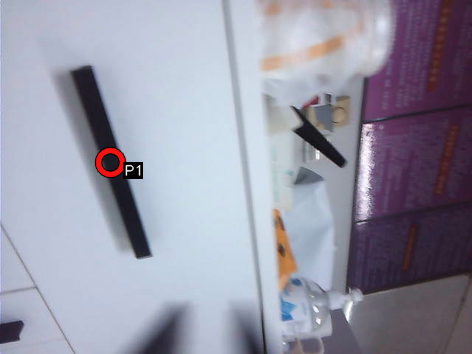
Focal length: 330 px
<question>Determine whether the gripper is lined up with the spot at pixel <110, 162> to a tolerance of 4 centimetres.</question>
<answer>no</answer>
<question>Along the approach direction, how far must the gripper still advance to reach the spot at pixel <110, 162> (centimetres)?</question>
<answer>The forward distance from the fingertips along the approach axis to the spot at pixel <110, 162> is 14.3 centimetres.</answer>
